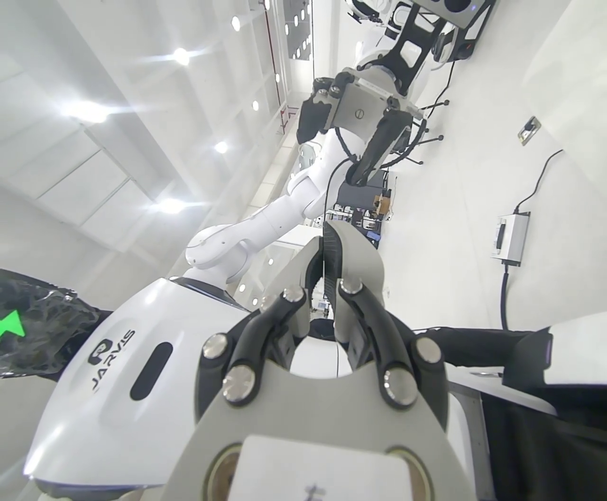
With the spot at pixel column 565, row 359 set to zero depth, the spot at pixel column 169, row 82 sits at 343.7 cm.
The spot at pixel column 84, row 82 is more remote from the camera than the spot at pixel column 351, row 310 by 295.2 cm.
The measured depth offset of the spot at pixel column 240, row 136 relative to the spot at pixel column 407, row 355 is 560.8 cm.
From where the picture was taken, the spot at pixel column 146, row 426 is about 26.7 cm away.
